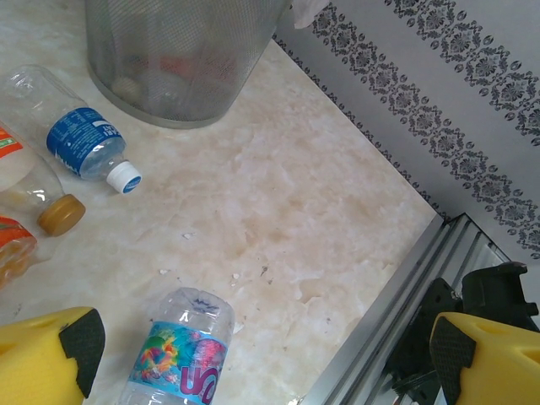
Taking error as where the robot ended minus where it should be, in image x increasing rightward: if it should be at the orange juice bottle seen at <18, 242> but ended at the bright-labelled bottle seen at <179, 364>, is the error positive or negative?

positive

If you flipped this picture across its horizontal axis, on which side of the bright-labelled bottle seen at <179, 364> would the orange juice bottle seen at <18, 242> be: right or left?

left

